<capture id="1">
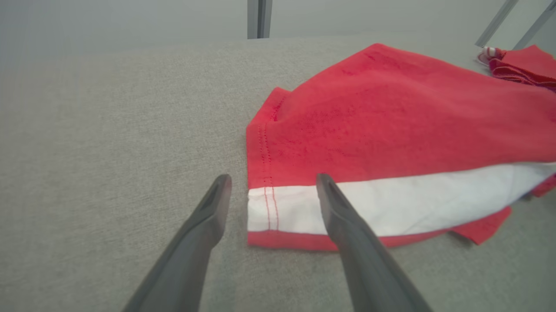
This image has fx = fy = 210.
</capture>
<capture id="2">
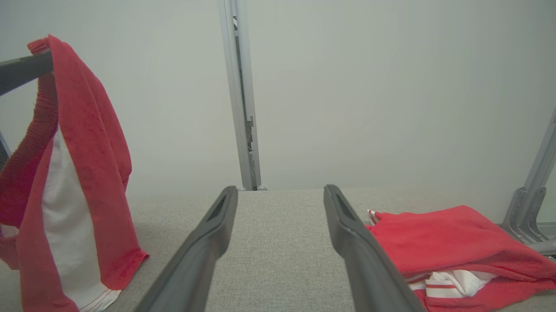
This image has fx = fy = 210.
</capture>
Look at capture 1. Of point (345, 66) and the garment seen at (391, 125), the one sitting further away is point (345, 66).
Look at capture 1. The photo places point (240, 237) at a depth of 5.1 inches.
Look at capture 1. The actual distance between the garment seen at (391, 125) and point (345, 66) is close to 2.5 inches.
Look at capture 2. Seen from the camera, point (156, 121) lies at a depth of 29.2 inches.
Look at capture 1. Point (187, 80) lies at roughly 9.2 inches from the camera.
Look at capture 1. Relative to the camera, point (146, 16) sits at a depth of 19.9 inches.
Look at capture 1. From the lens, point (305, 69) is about 10.7 inches away.
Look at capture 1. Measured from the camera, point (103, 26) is 19.3 inches away.
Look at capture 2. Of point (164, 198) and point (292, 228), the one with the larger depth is point (164, 198).
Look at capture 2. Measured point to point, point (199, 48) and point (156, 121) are 11.4 inches apart.
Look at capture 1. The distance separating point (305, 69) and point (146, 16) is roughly 18.7 inches.
